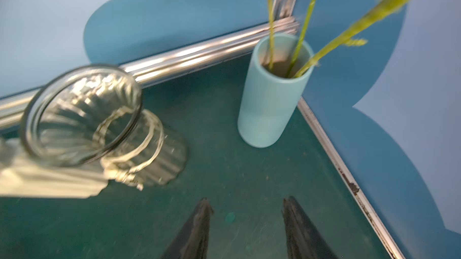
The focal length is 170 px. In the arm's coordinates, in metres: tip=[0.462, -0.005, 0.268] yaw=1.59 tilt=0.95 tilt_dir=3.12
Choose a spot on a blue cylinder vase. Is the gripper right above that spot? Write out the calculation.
Blue cylinder vase: at (271, 95)
Going straight down, the gripper lands at: (236, 212)
Offset right in the image ≈ 0.036 m
Offset up in the image ≈ 0.115 m
Image right, in the arm's axes = (cos(yaw), sin(yaw)) = (cos(1.59), sin(1.59)) = (-0.019, 1.000)
Image up, in the arm's axes = (-sin(yaw), cos(yaw)) = (-1.000, -0.019)
Move = offset right × image right + offset up × image up = 0.036 × (-0.019, 1.000) + 0.115 × (-1.000, -0.019) = (-0.116, 0.034) m
Goal = tip + move = (0.462, -0.005) + (-0.116, 0.034) = (0.346, 0.029) m
Distance to move = √((-0.116)² + 0.034²) = 0.121 m
Lined up (within 0.02 m)? 0.121 ≥ 0.02, so no
